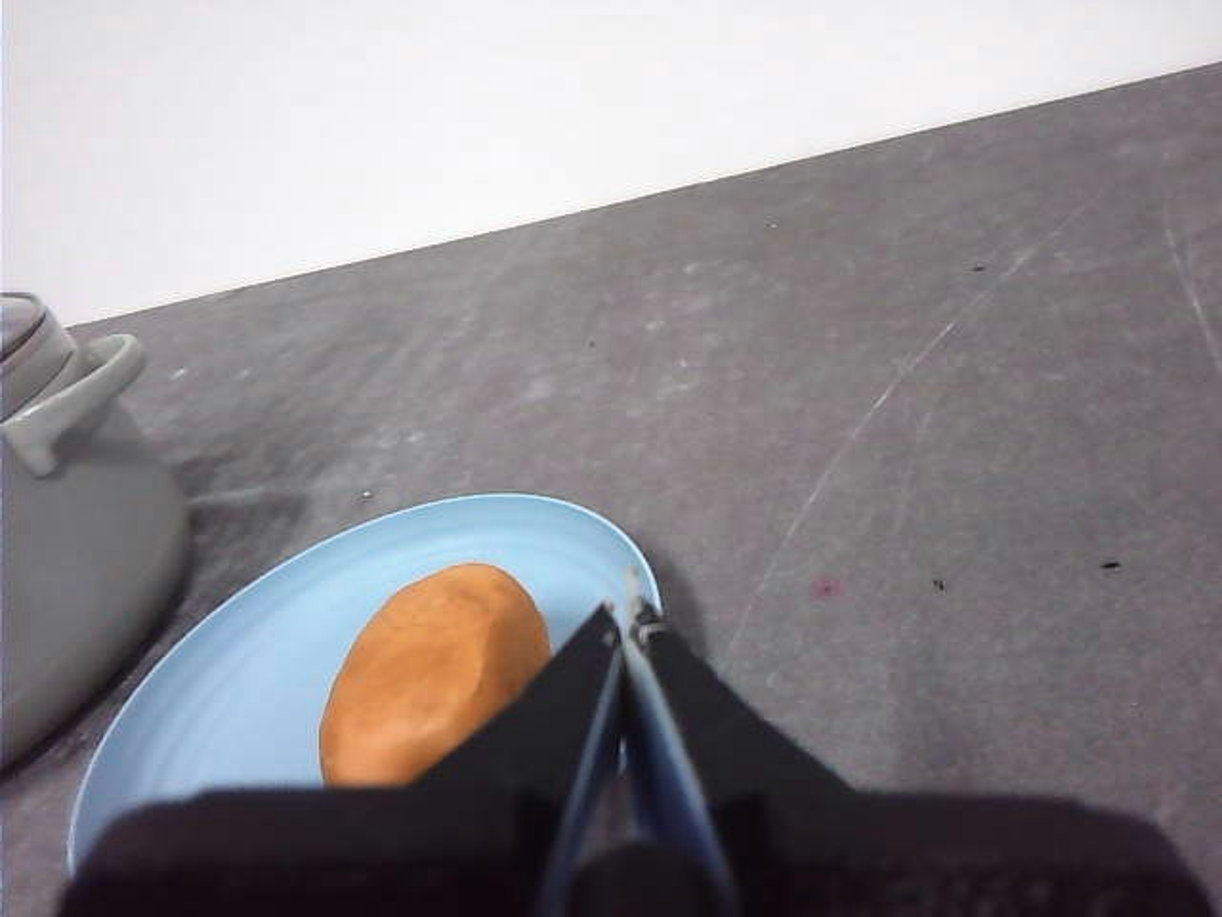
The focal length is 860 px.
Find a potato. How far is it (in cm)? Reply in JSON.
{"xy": [443, 658], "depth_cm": 24.1}
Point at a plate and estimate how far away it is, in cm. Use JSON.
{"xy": [226, 711], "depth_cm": 31.8}
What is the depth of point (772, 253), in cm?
57.2
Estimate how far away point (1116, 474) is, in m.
0.310
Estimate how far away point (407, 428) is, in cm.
50.0
